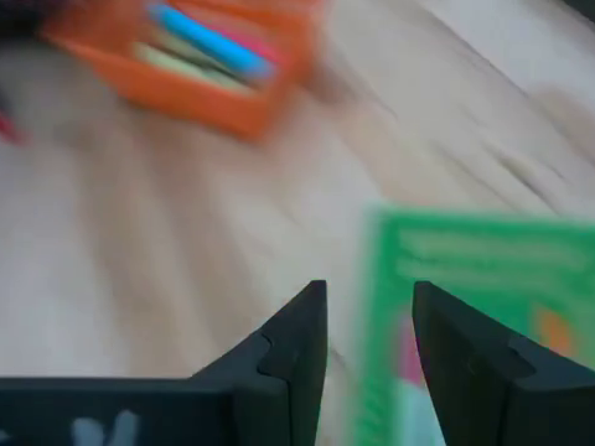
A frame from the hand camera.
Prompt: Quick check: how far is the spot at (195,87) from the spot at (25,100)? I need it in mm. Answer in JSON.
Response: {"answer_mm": 186}

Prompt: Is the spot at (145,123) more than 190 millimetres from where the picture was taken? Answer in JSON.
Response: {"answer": true}

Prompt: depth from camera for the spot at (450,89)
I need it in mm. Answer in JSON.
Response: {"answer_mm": 281}

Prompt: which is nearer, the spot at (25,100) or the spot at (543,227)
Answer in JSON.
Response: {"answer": "spot at (543,227)"}

